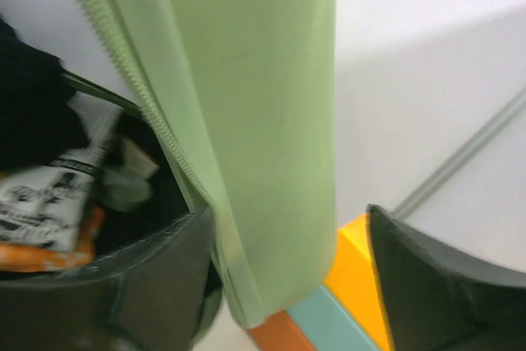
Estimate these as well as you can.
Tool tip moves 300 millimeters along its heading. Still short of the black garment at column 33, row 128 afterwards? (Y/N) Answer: N
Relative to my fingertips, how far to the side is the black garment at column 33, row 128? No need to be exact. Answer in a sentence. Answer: Relative to the jaws, the side-to-side position of the black garment at column 33, row 128 is 27 centimeters to the left.
